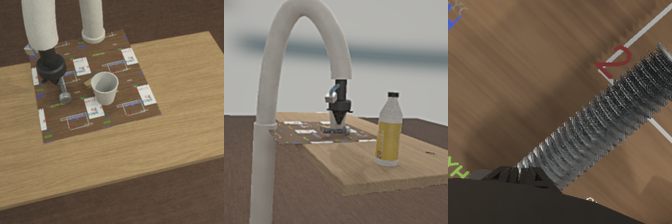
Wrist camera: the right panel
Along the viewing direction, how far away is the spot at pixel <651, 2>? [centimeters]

Approx. 13.3 centimeters

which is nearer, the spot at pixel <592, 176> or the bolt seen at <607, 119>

The bolt seen at <607, 119>

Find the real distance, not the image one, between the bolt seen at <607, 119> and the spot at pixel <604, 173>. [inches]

Approx. 1.9 inches

